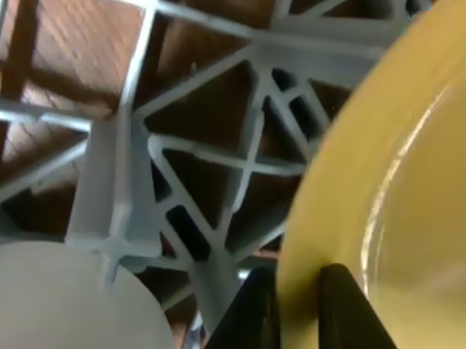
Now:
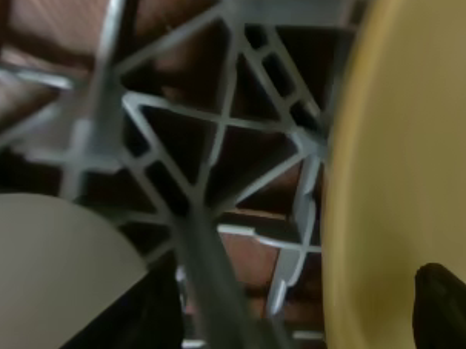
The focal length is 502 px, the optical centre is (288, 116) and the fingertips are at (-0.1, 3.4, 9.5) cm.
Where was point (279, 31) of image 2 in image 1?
[307, 77]
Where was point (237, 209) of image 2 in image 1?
[258, 252]
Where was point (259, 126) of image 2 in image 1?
[284, 172]
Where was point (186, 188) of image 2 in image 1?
[208, 232]
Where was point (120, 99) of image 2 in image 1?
[144, 143]
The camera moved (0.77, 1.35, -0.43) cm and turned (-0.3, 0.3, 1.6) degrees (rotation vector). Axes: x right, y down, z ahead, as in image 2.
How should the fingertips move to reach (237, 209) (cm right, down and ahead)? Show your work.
Match in image 1: (258, 252)
Lens distortion: small
Corrected for the turn = (258, 252) rotated by (0.3, -0.3, -1.6) degrees = (259, 250)
Disparity in y = 250 - 209 = 41 px
Pixels from centre = 250 - 116 = 134 px
Depth = (focal length * move down - pixels from centre * move ahead) / disparity = (502 * 1.35 - 134 * (-0.43)) / 41 = (677.7 - (-57.62)) / 41 = 735.32 / 41 = 17.9 cm
Right of the camera = (x - centre x) * depth / focal length = (237 - 288) * 17.9 / 502 = -1.8 cm
Down from the camera = (y - centre y) * depth / focal length = (209 - 116) * 17.9 / 502 = 3.3 cm
Offset = (right, down, depth) - fingertips = (-1.8, 3.3, 17.9) - (-0.1, 3.4, 9.5) = (-1.7, -0.1, 8.4) cm
Between the fingers? no
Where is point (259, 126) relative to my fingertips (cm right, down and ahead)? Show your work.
Match in image 1: (284, 172)
Lens distortion: small
Corrected for the turn = (284, 172) rotated by (0.3, -0.3, -1.6) degrees = (283, 169)
Disparity in y = 169 - 126 = 43 px
Pixels from centre = 169 - 116 = 53 px
Depth = (focal length * move down - pixels from centre * move ahead) / disparity = (502 * 1.35 - 53 * (-0.43)) / 43 = (677.7 - (-22.79)) / 43 = 700.49 / 43 = 16.3 cm
Right of the camera = (x - centre x) * depth / focal length = (259 - 288) * 16.3 / 502 = -0.9 cm
Down from the camera = (y - centre y) * depth / focal length = (126 - 116) * 16.3 / 502 = 0.3 cm
Offset = (right, down, depth) - fingertips = (-0.9, 0.3, 16.3) - (-0.1, 3.4, 9.5) = (-0.8, -3.1, 6.8) cm
Between the fingers? no
